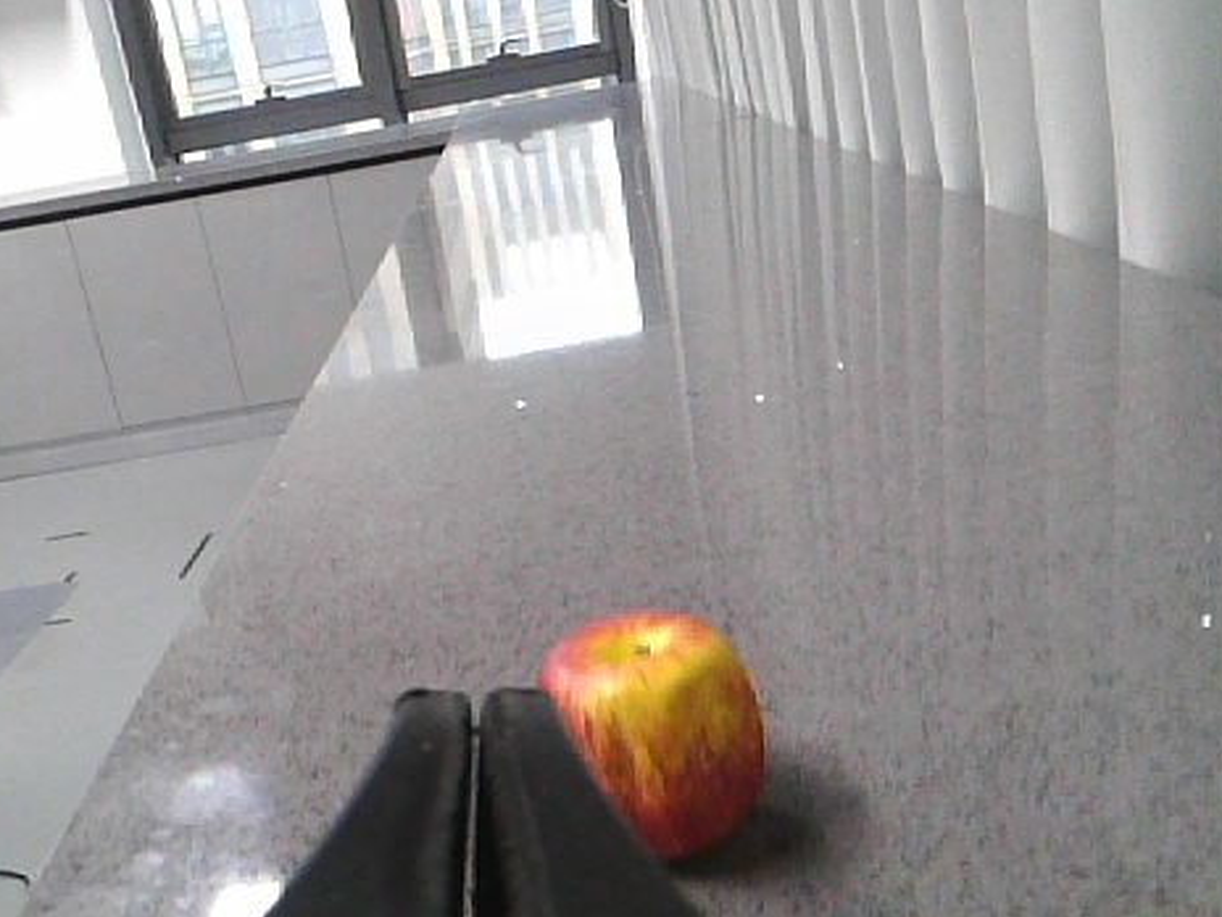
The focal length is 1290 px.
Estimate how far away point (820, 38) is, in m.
1.772
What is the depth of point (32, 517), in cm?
381.6
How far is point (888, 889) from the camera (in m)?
0.385
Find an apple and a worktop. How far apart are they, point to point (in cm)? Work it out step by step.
Apple: pixel (657, 728), depth ≈ 39.0 cm
Worktop: pixel (1004, 657), depth ≈ 49.7 cm
Offset in the image plane ≈ 14.7 cm
Depth offset = 49.7 - 39.0 = 10.7 cm
Straight-line distance = √(offset in the image plane² + depth offset²) = √(14.7² + 10.7²) = 18.2 cm
